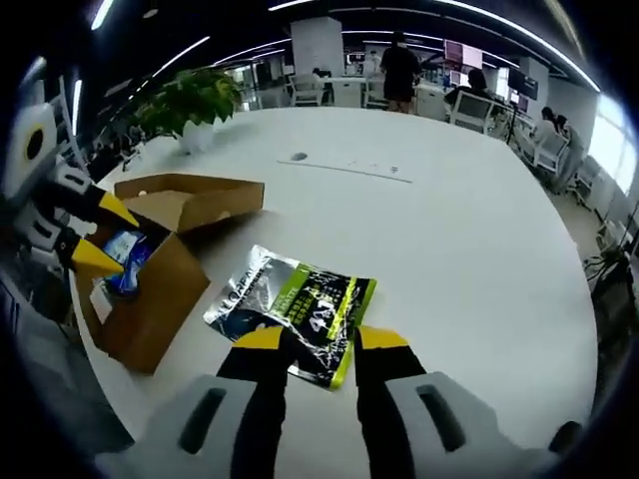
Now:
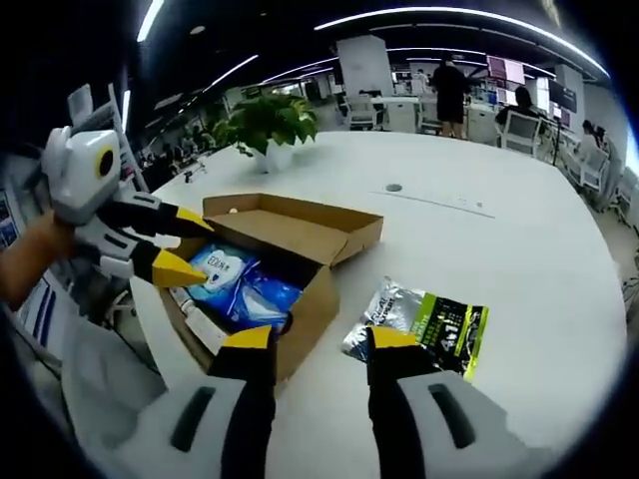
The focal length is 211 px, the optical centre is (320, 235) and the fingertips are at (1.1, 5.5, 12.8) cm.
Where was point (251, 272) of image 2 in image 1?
[137, 247]
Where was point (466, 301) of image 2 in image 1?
[350, 274]
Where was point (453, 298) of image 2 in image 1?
[334, 270]
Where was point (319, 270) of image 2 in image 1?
[166, 238]
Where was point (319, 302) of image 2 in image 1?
[174, 271]
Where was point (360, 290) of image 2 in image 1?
[232, 261]
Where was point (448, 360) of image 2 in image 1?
[318, 343]
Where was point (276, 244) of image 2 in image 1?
[146, 217]
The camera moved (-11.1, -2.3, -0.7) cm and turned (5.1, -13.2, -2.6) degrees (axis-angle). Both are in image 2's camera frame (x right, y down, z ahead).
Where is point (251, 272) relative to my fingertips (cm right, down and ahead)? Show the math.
In image 1: (137, 247)
Lens distortion: too large to triangulate
Depth ≈ 27.9 cm
Right of the camera ≈ -9.6 cm
Down from the camera ≈ 5.0 cm
From the fingertips = (right, down, depth) - fingertips = (-9.6, 5.0, 27.9) - (1.1, 5.5, 12.8) = (-10.7, -0.5, 15.1) cm
Between the fingers? no
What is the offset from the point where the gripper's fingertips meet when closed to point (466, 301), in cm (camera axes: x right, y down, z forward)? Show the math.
In image 1: (350, 274)
Lens distortion: too large to triangulate
Depth ≈ 22.0 cm
Right of the camera ≈ 19.5 cm
Down from the camera ≈ 8.8 cm
From the fingertips = (right, down, depth) - fingertips = (19.5, 8.8, 22.0) - (1.1, 5.5, 12.8) = (18.4, 3.3, 9.2) cm
Between the fingers? no
